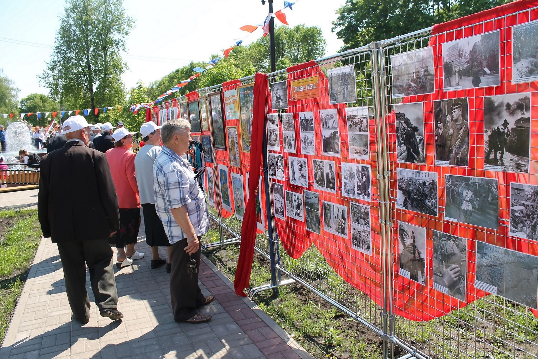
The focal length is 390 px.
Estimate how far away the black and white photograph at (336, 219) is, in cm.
340.0
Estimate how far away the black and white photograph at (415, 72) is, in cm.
245.7
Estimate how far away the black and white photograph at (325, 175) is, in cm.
344.5
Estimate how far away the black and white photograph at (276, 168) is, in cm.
425.4
